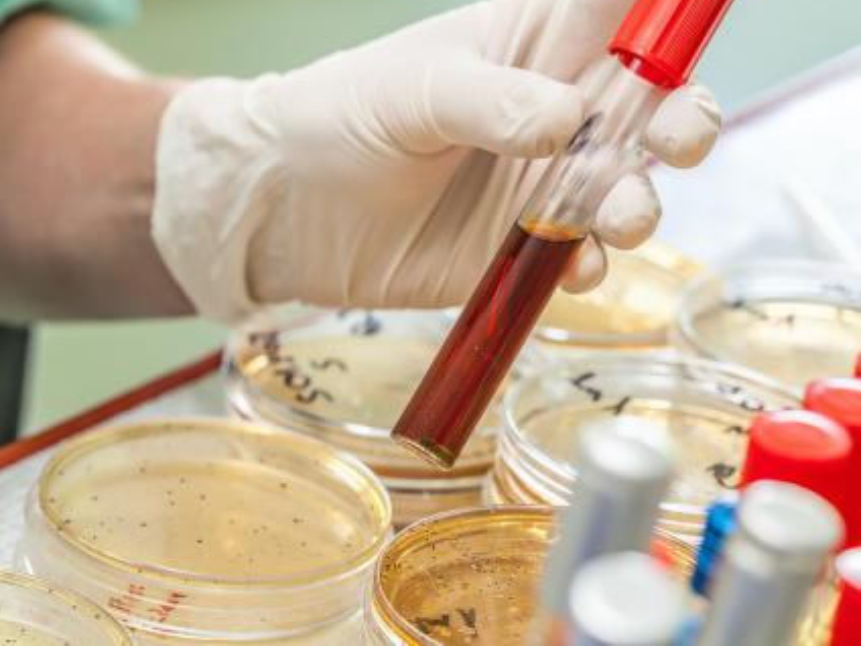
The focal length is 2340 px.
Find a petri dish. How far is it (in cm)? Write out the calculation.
Pixel: (644, 395)
Endpoints: (502, 439), (799, 403)
Size in pixels = sqrt((799 - 502)**2 + (439 - 403)**2) = 299 px
Actual size ~ 8.5 cm
Distance = focal length * actual size / size in pixels = 2340 * 8.5 / 299 = 66.5 cm
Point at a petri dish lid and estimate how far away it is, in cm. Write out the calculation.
Pixel: (214, 502)
Endpoints: (39, 486), (388, 519)
Size in pixels = sqrt((388 - 39)**2 + (519 - 486)**2) = 351 px
Actual size ~ 9.4 cm
Distance = focal length * actual size / size in pixels = 2340 * 9.4 / 351 = 62.7 cm
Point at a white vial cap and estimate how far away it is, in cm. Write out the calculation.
Pixel: (788, 523)
Endpoints: (742, 500), (837, 545)
Size in pixels = sqrt((837 - 742)**2 + (545 - 500)**2) = 105 px
Actual size ~ 1.9 cm
Distance = focal length * actual size / size in pixels = 2340 * 1.9 / 105 = 42.3 cm
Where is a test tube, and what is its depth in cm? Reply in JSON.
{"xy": [569, 196], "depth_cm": 60.7}
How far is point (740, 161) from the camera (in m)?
0.903
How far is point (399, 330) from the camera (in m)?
0.742
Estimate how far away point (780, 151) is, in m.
0.910
